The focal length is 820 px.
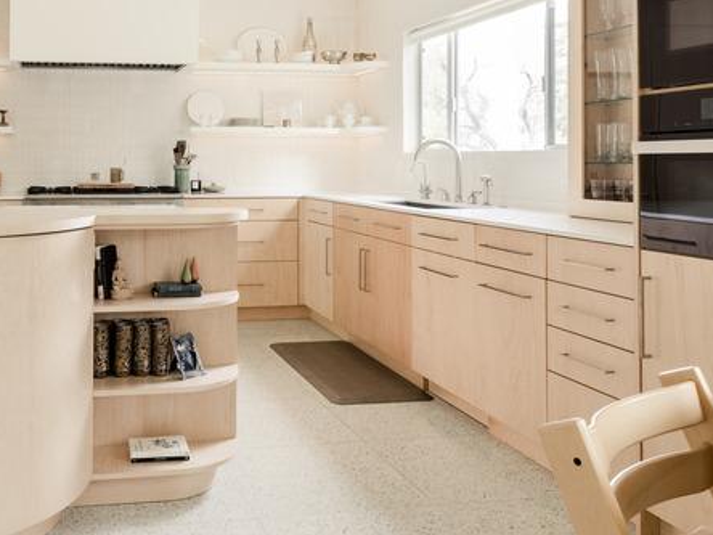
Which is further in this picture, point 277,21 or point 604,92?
point 277,21

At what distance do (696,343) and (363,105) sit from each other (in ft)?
15.0

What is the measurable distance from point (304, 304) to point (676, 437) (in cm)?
380

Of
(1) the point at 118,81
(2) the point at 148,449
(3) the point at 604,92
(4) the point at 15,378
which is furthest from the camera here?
(1) the point at 118,81

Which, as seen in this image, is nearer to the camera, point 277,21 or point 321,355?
point 321,355

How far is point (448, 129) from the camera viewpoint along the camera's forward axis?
5.36 meters

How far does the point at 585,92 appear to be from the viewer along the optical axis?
138 inches

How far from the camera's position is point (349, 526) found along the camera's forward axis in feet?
8.68

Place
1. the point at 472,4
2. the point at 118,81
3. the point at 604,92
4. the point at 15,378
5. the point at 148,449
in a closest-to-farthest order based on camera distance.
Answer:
1. the point at 15,378
2. the point at 148,449
3. the point at 604,92
4. the point at 472,4
5. the point at 118,81

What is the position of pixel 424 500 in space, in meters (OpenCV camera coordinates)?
(0.22, 0.78, 2.87)

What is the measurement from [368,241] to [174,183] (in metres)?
2.12

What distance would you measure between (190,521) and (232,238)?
95 centimetres

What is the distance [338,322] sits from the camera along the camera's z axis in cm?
536

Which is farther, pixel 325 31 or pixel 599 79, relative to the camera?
pixel 325 31

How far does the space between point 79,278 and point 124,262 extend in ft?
1.27

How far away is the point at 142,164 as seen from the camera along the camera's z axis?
6210mm

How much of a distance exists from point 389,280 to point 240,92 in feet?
8.81

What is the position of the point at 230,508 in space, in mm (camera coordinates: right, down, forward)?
(-419, 791, 2743)

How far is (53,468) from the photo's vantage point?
2325 mm

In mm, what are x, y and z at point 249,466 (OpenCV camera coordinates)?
(-405, 745, 3122)

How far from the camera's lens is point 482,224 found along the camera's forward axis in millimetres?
3454

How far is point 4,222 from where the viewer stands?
86.3 inches

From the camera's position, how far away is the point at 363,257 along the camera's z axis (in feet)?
15.8
